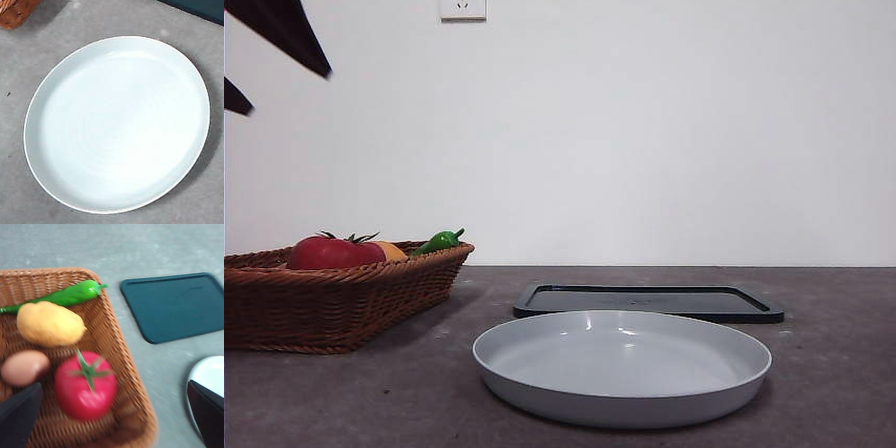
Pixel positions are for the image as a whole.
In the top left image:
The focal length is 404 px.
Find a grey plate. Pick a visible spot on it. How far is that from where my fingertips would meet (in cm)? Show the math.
Where the fingertips would meet: pixel (114, 187), depth: about 12.3 cm
Grey plate: pixel (119, 122), depth: about 39.8 cm
Forward = object depth - fingertip depth = 39.8 - 12.3 = 27.5 cm
Right of the fingertips: about 0.7 cm
Down from the fingertips: about 0.3 cm
Straight-line distance = sqrt(forward^2 + right^2 + down^2) = sqrt(27.5^2 + 0.7^2 + 0.3^2) = 27.5 cm
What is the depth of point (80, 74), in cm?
43.8
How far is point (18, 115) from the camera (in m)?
0.444
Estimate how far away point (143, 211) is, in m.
0.354
